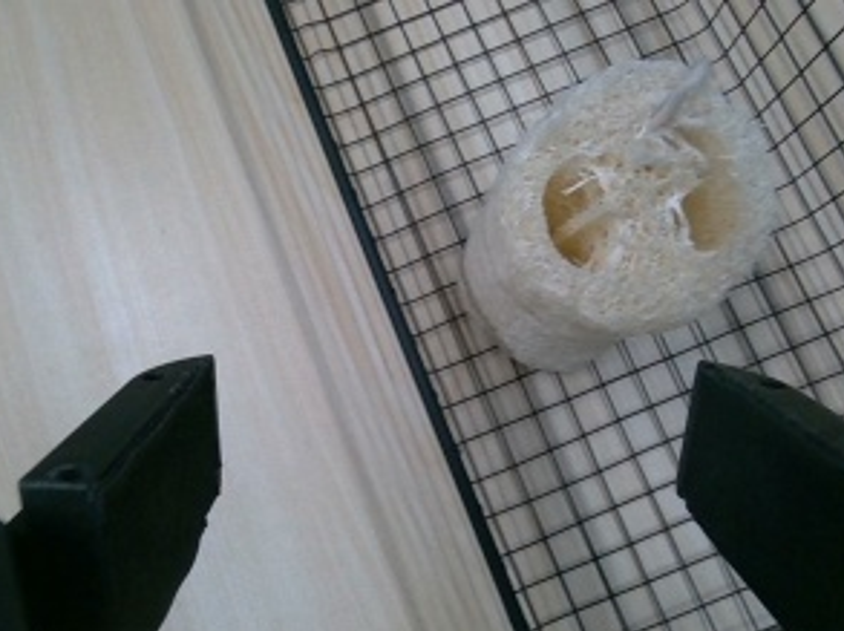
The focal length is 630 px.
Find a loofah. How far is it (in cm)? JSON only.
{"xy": [620, 217], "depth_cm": 14.4}
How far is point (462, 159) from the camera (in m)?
0.23
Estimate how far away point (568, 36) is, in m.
0.24
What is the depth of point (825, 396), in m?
0.21
